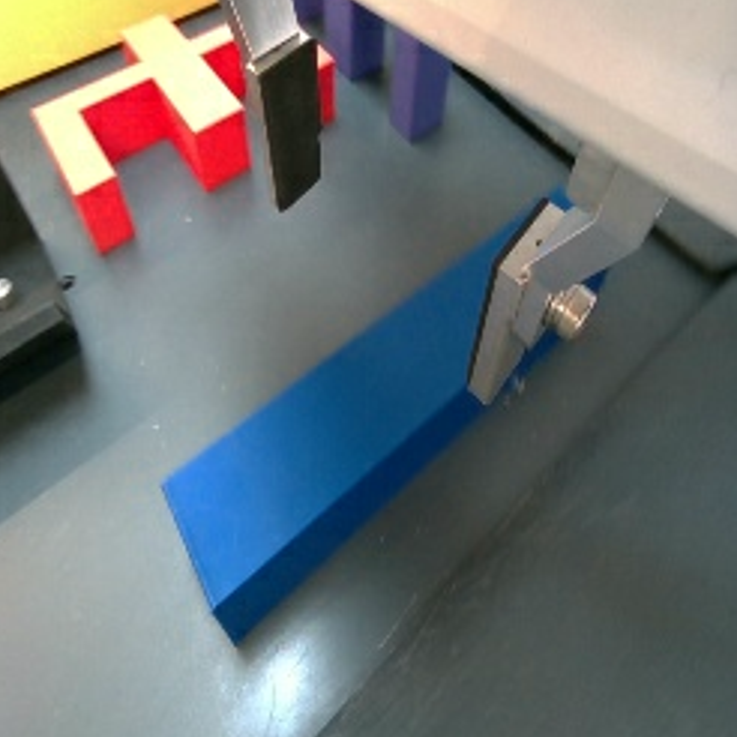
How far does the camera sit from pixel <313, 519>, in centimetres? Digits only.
14.8

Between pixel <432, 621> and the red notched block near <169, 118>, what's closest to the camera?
pixel <432, 621>

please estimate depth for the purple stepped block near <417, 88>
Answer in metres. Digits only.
0.275

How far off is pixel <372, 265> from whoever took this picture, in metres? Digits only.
0.248

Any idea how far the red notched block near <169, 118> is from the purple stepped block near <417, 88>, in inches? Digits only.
5.8

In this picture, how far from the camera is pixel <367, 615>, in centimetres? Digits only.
17.1

